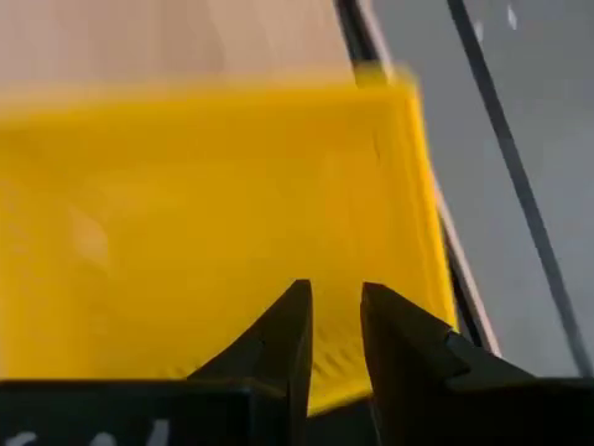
Input: Tell me how far into the scene pixel (173, 40) sits, measured from the camera.
Output: Approx. 0.200 meters
Input: Give me the range from the camera to the yellow basket at pixel (194, 212). Answer "n/a" if you can't see it.
Output: Approx. 0.195 meters
Input: Which is at a greater distance from the camera, pixel (585, 394) or pixel (432, 34)?
Output: Pixel (432, 34)
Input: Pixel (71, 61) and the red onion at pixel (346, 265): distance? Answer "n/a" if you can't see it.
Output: n/a
